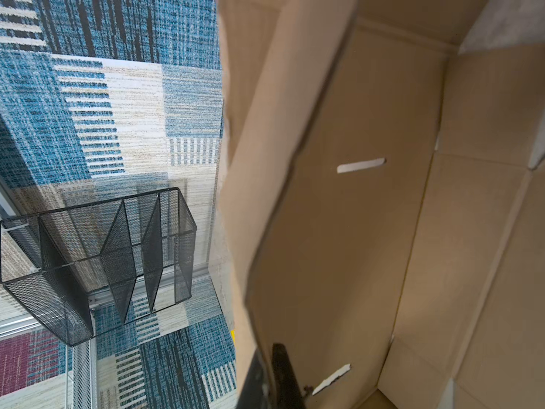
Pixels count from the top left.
[INFO] end effector tip to the plain brown corrugated cardboard box at (462, 252) distance: 14cm
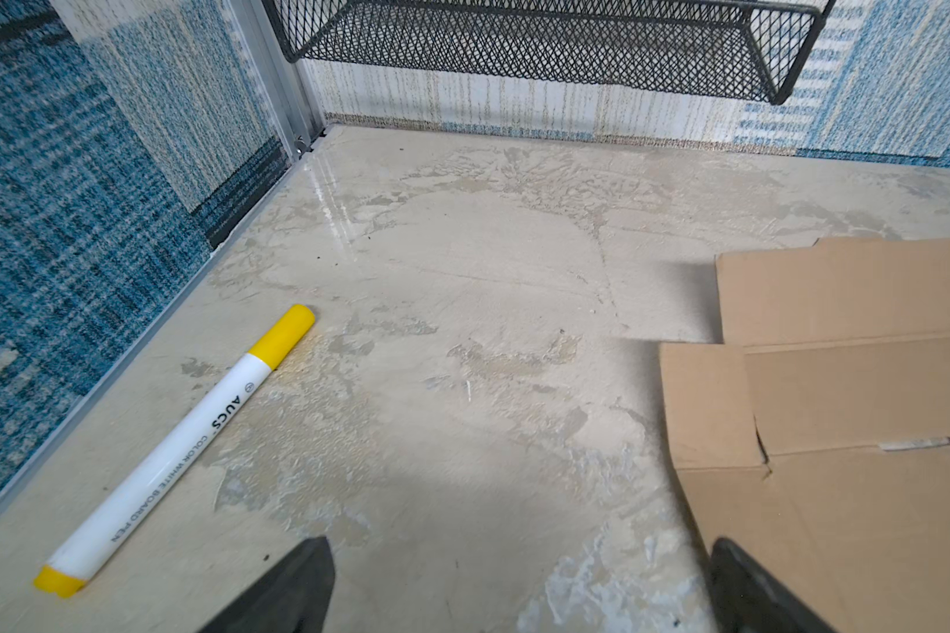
[INFO] end effector tip to the cardboard at (935, 548) distance: 19cm
